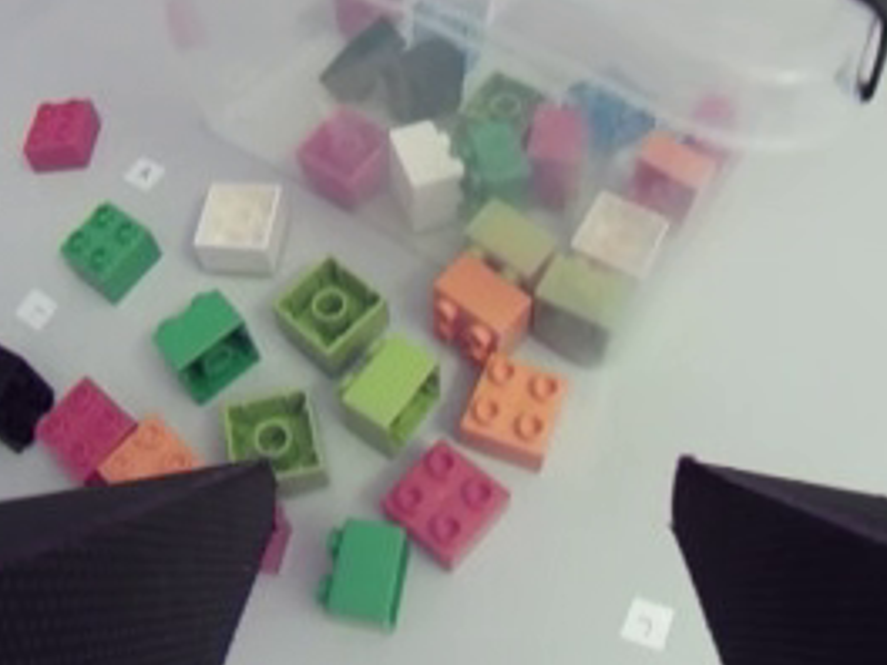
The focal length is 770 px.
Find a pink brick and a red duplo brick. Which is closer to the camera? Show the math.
Pink brick: pixel (347, 146), depth ~ 27.7 cm
Red duplo brick: pixel (441, 502), depth ~ 24.5 cm
Compare the depths: 24.5 < 27.7
Closer: red duplo brick
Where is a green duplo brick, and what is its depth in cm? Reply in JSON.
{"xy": [115, 253], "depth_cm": 29.5}
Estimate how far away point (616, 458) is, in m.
0.276
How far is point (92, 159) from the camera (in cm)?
34.7
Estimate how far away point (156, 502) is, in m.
0.072
